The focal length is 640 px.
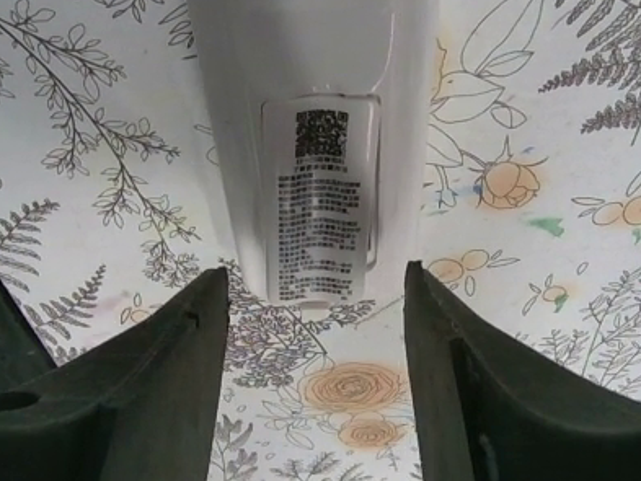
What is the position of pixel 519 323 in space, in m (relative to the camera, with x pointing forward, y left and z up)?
(0.231, -0.071, -0.029)

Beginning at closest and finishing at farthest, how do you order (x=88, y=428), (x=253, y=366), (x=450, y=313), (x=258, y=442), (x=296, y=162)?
1. (x=88, y=428)
2. (x=450, y=313)
3. (x=296, y=162)
4. (x=253, y=366)
5. (x=258, y=442)

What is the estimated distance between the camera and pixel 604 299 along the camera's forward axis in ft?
0.727

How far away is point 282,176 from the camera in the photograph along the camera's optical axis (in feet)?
0.452

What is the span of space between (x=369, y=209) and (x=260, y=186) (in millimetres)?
25

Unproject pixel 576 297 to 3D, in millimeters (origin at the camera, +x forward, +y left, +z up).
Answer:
(220, -88, -19)

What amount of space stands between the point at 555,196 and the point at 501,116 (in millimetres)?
36

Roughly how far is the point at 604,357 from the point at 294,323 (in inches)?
4.87

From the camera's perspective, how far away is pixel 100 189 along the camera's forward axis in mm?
174

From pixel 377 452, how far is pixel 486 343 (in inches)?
8.80

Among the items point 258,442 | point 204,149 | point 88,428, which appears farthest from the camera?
point 258,442

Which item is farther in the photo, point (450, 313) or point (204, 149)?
point (204, 149)

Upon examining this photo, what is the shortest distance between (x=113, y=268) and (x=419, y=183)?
99 mm

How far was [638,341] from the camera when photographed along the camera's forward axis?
24.3 centimetres

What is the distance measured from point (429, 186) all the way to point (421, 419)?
7.1 cm

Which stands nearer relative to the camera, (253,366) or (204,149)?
(204,149)

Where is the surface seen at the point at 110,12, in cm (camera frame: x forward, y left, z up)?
(13.5, 4.5, 4.9)

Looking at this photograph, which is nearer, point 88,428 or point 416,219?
point 88,428

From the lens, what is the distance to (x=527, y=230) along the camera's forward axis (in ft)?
0.636

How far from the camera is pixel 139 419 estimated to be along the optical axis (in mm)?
79

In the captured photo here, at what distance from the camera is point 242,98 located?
0.426 ft

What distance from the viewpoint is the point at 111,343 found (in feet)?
0.326

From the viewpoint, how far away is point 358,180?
0.459ft
